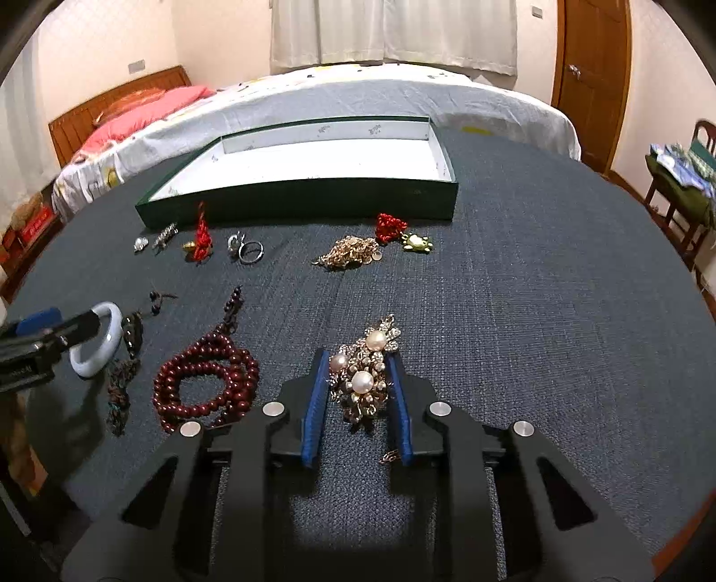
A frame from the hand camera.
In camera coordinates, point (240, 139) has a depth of 0.359 m.
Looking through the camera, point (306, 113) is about 0.499 m away.
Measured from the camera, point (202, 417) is 0.109 m away.
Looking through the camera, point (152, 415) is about 0.110 m away.
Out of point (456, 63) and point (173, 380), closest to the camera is point (173, 380).
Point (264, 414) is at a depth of 0.074 m.
